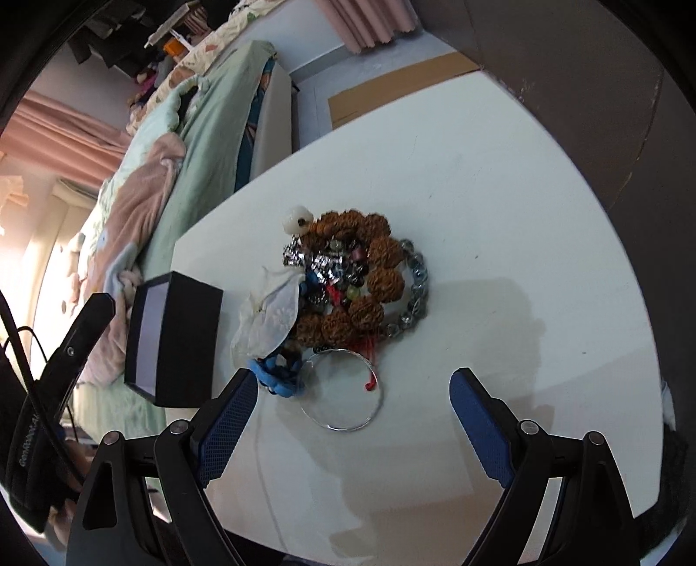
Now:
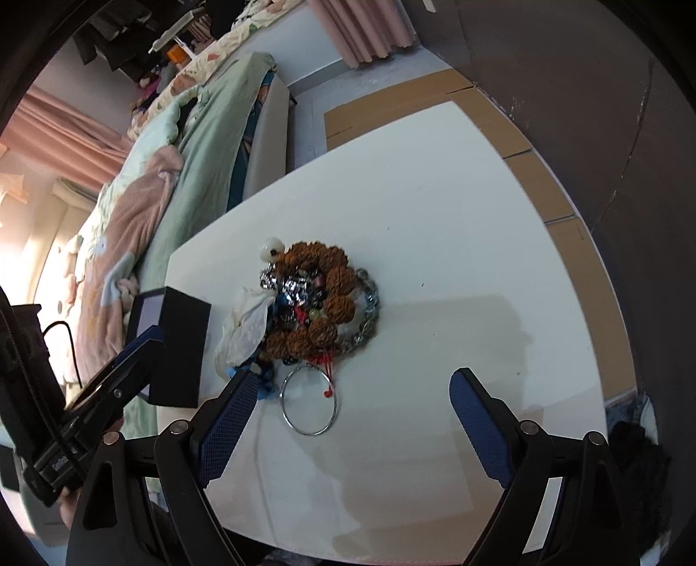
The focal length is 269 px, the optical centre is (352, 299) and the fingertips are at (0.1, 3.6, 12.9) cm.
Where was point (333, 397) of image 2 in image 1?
[378, 389]
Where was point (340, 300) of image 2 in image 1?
[389, 273]
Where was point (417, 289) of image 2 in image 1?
[471, 262]
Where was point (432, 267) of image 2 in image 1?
[485, 238]
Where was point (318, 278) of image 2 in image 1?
[357, 251]
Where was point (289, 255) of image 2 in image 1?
[320, 225]
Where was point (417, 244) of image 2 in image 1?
[466, 213]
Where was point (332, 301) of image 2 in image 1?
[379, 275]
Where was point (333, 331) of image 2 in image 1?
[380, 312]
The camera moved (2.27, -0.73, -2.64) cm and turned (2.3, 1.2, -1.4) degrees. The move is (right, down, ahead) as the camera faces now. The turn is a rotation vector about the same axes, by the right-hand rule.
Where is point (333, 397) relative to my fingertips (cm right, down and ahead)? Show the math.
Match in image 1: (378, 389)
Lens distortion: small
With the camera's turn undone = (378, 389) rotated by (-2.3, -1.2, 1.4) degrees = (370, 402)
Disparity in x = 370 − 333 = 37 px
Pixels from centre = 370 − 352 = 18 px
Depth = (focal length × move right − pixels from centre × move ahead) ÷ disparity = (269 × 2.27 − 18 × (-2.64)) ÷ 37 = (610.63 − (-47.52)) ÷ 37 = 658.15 ÷ 37 = 17.8 cm
Right of the camera ≈ -1.3 cm
Down from the camera ≈ 6.8 cm
From the fingertips = (right, down, depth) − fingertips = (-1.3, 6.8, 17.8) − (0.1, 3.6, 12.9) = (-1.4, 3.2, 4.9) cm
Between the fingers? no
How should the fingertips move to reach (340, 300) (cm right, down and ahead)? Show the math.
Match in image 1: (389, 273)
Lens distortion: small
With the camera's turn undone = (389, 273) rotated by (-2.3, -1.2, 1.4) degrees = (384, 285)
Disparity in x = 384 − 340 = 44 px
Pixels from centre = 384 − 352 = 32 px
Depth = (focal length × move right − pixels from centre × move ahead) ÷ disparity = (269 × 2.27 − 32 × (-2.64)) ÷ 44 = (610.63 − (-84.48)) ÷ 44 = 695.11 ÷ 44 = 15.8 cm
Right of the camera = (x − centre x) × depth ÷ focal length = (340 − 352) × 15.8 ÷ 269 = -0.7 cm
Down from the camera = (y − centre y) × depth ÷ focal length = (300 − 299) × 15.8 ÷ 269 = 0.1 cm
From the fingertips = (right, down, depth) − fingertips = (-0.7, 0.1, 15.8) − (0.1, 3.6, 12.9) = (-0.8, -3.5, 2.9) cm
Between the fingers? no
